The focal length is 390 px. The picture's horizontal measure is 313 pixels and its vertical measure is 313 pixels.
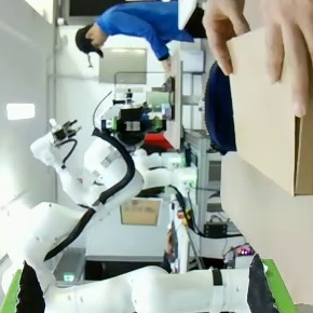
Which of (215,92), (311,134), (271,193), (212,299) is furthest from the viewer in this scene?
(212,299)

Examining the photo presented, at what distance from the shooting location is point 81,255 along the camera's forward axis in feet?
19.481

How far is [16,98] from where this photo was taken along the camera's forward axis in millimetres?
4410

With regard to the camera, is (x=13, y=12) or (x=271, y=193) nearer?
(x=271, y=193)

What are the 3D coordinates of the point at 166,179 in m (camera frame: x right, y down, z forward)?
(0.065, 0.145, 2.462)

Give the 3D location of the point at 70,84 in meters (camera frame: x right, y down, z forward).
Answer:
(-1.362, -1.145, 6.101)

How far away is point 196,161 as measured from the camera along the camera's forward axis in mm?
2391

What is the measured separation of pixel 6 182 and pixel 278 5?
4.104 meters

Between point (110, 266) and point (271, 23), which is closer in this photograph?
point (271, 23)

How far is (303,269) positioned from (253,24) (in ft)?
1.717

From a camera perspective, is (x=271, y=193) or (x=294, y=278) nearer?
(x=294, y=278)

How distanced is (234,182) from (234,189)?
0.054 ft

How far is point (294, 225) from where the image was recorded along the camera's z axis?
597 mm

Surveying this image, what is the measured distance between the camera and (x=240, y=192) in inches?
37.12

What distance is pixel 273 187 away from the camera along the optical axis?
0.701 metres

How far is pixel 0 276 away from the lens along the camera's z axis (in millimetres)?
3717

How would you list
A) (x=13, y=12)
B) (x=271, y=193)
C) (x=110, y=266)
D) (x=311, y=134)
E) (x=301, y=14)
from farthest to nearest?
(x=110, y=266) → (x=13, y=12) → (x=271, y=193) → (x=311, y=134) → (x=301, y=14)

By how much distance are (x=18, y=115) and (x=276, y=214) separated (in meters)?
4.249

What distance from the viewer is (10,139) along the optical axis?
418.8cm

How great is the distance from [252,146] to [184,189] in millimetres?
1879

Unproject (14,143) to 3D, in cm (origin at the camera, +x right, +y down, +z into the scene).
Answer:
(-163.4, -14.2, 433.9)

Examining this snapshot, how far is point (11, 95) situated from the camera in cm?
420.3

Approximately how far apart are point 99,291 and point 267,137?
2.025 ft
